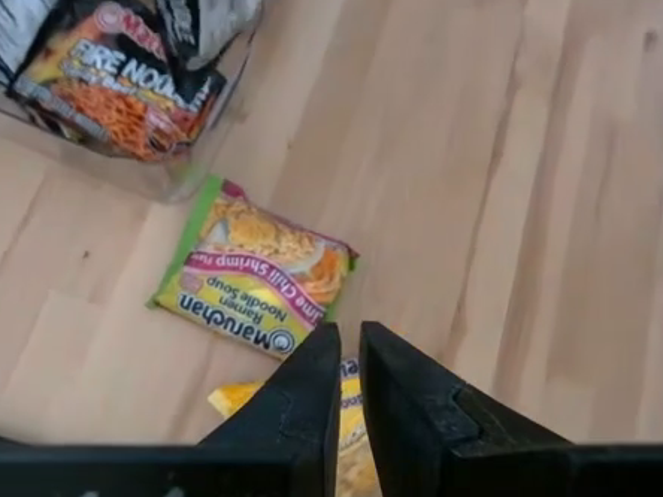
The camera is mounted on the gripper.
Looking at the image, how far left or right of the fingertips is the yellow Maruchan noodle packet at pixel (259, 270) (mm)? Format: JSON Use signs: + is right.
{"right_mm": -49}
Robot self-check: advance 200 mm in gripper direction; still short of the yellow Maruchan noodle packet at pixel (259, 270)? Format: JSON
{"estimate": true}
